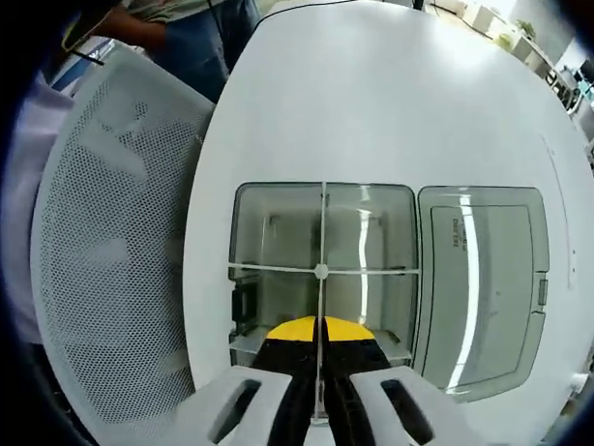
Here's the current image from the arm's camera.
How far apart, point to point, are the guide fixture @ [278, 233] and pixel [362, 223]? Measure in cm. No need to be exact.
The distance is about 7 cm.
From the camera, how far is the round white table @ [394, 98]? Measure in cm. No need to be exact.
About 18 cm.
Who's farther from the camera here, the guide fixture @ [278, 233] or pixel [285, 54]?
Pixel [285, 54] is farther.
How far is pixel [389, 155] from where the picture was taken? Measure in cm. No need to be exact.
Approximately 17 cm.
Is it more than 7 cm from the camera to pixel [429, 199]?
yep
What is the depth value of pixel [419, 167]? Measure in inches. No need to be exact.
Depth: 6 in.
